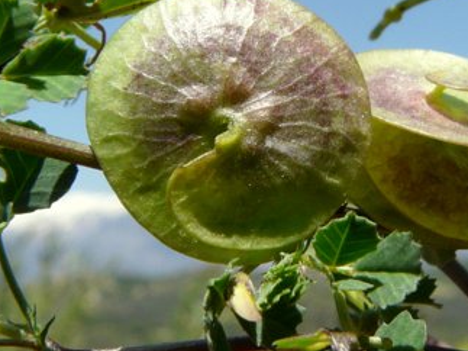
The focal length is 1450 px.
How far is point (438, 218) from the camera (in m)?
0.083
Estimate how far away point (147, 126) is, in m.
0.074
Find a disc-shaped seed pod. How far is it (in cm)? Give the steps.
Position in the image: (229, 122)
Edge pixels: (102, 52), (348, 183)
Size in pixels = √((348 − 102)² + (183 − 52)²) = 279 px
Physical size ≈ 1.4 cm
Distance from the camera = focal length × physical size ÷ size in pixels = 1450 × 1.4 ÷ 279 = 7.3 cm
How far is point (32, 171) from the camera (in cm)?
8.3
